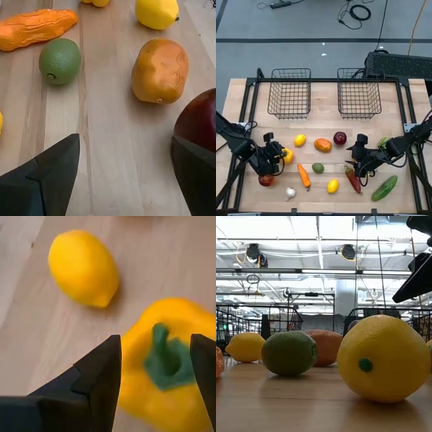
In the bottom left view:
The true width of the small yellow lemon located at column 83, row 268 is 0.06 m.
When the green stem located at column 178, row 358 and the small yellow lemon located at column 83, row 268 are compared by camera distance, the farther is the small yellow lemon.
